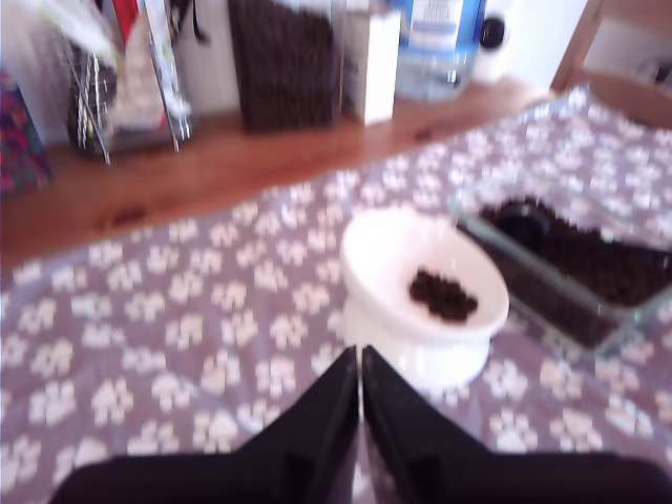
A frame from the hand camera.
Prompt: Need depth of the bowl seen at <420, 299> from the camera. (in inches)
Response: 14.5

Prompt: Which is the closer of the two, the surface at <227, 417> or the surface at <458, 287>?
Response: surface at <227, 417>

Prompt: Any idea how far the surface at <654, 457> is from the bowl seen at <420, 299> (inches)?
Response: 7.2

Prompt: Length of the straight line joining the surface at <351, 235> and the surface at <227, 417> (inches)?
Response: 5.9

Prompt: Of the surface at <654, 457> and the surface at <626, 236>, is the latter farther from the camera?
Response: yep

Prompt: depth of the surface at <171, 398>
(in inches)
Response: 13.0

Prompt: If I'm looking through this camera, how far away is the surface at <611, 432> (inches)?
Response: 12.7

